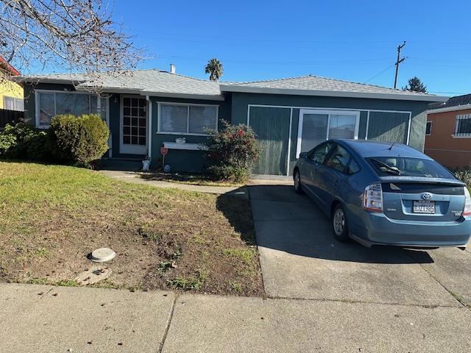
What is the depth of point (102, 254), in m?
4.297
